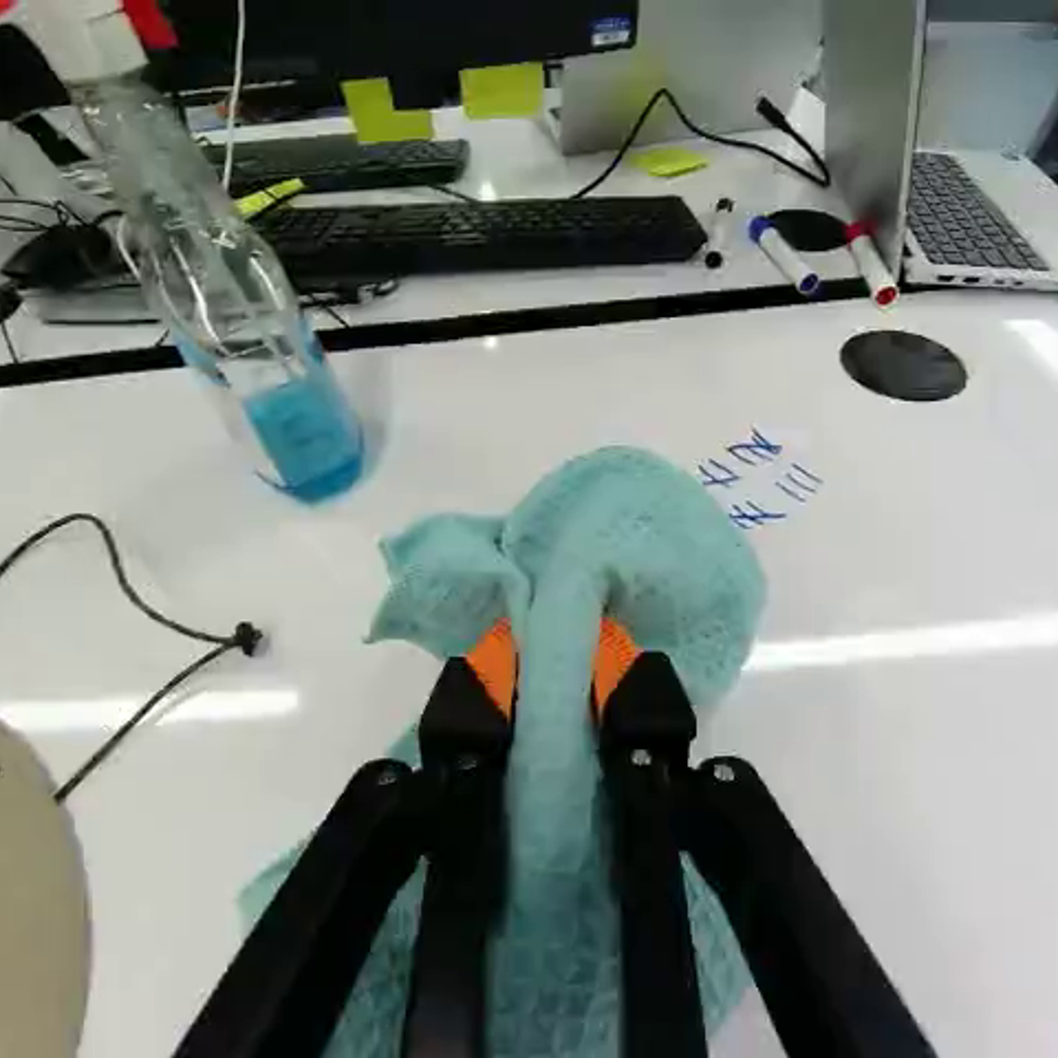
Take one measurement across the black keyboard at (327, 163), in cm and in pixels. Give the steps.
Actual size: about 28.6 cm
Endpoints: (235, 169), (468, 154)
Apparent size = sqrt((468 - 235)^2 + (169 - 154)^2) = 233 px
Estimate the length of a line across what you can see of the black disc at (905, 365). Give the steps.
Actual size: about 8.9 cm
Endpoints: (845, 365), (964, 365)
Apparent size = 964 - 845 = 119 px
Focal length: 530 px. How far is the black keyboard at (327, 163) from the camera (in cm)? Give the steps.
Depth = focal length * actual size / apparent size = 530 * 28.6 / 233 = 65.1 cm
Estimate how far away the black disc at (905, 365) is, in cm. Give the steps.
Depth = focal length * actual size / apparent size = 530 * 8.9 / 119 = 39.6 cm
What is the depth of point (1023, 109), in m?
1.78
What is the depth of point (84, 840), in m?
0.23
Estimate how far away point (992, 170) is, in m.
0.57
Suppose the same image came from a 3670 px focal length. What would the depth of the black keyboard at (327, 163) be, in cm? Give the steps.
Depth = focal length * actual size / apparent size = 3670 * 28.6 / 233 = 450.5 cm
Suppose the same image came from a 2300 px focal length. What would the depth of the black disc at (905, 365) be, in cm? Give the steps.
Depth = focal length * actual size / apparent size = 2300 * 8.9 / 119 = 172.0 cm
